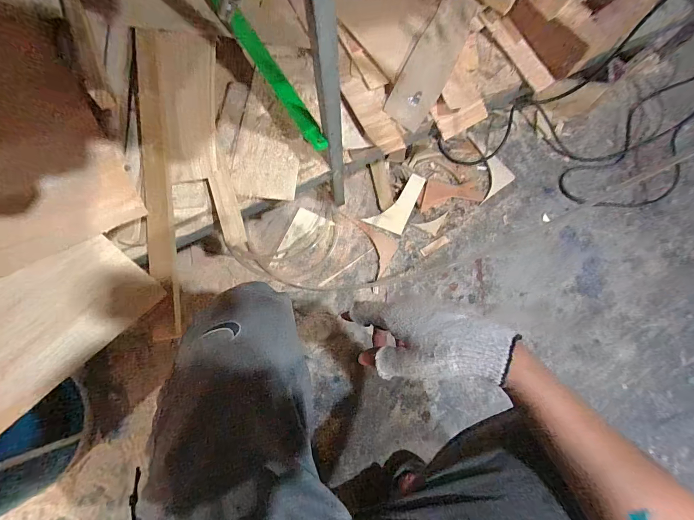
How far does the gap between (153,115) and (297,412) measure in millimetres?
507

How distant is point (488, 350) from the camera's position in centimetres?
26.5

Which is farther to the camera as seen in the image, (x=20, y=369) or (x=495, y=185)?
(x=495, y=185)

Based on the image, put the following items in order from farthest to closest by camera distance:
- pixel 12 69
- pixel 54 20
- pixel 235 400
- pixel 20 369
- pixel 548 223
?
pixel 548 223 > pixel 54 20 > pixel 12 69 > pixel 20 369 > pixel 235 400

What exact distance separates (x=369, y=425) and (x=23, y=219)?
2.048 ft

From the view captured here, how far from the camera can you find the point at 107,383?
2.073 ft

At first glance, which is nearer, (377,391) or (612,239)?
(377,391)

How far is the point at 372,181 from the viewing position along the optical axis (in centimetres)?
74.5

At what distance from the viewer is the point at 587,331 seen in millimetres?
650

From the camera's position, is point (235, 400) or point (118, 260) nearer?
point (235, 400)

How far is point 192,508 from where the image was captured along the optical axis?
0.29m

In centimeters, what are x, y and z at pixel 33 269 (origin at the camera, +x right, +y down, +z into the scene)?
(-38.4, 1.2, 39.0)

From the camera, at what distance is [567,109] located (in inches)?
31.19

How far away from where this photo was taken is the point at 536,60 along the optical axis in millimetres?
592

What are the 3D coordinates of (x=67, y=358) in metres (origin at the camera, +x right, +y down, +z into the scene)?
(-0.327, 0.115, 0.373)

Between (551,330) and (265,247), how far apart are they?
62.9 cm

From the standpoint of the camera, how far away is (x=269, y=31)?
1.935 ft

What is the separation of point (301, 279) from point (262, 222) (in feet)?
0.54

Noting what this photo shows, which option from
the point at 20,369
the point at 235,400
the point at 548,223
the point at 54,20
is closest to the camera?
the point at 235,400

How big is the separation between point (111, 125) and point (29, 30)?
193 mm

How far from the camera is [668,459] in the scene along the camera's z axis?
576 millimetres

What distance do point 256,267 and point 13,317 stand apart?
380mm

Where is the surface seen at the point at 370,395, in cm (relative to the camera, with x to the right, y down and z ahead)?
(4.6, 26.8, 63.0)
